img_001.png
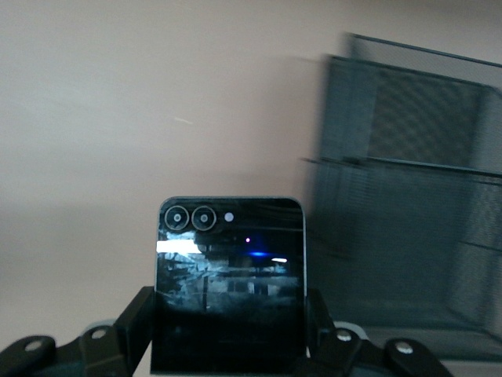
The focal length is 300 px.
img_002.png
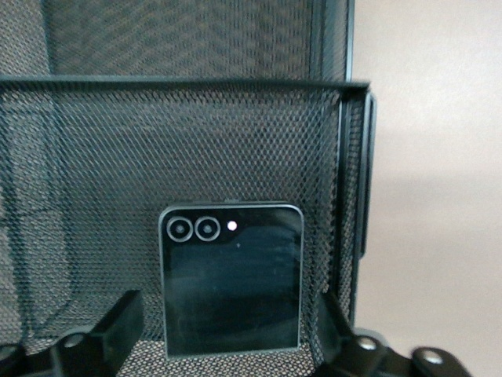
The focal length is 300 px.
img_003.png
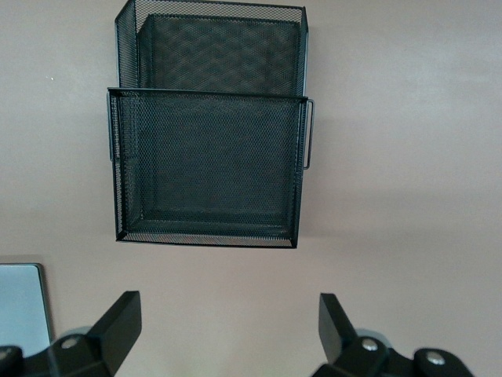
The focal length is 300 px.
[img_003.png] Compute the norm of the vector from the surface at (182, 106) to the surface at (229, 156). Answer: It's about 113 millimetres.
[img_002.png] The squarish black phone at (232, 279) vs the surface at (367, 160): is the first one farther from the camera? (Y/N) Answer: Y.
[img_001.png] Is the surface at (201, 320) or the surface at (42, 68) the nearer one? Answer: It's the surface at (201, 320).
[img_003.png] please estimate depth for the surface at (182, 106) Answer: The camera is 498 millimetres from the surface at (182, 106).
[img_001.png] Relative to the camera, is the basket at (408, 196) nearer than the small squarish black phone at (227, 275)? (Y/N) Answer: N.
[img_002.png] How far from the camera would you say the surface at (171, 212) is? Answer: Looks like 172 millimetres.
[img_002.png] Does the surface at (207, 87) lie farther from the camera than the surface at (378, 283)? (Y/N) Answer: N.
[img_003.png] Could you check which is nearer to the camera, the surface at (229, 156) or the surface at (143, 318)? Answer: Closer: the surface at (229, 156)
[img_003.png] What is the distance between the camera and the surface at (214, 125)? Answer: 509 millimetres, roughly.
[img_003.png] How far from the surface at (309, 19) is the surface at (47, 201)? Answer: Just about 558 millimetres.
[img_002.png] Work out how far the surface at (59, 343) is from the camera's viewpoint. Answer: I'd estimate 104 millimetres.
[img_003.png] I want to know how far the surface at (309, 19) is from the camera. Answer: Roughly 492 millimetres from the viewpoint.
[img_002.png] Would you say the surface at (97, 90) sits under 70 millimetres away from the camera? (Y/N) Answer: N.
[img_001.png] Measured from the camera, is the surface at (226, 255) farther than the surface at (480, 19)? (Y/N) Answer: N.
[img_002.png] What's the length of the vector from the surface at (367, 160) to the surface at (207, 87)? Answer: Somewhere around 84 millimetres.
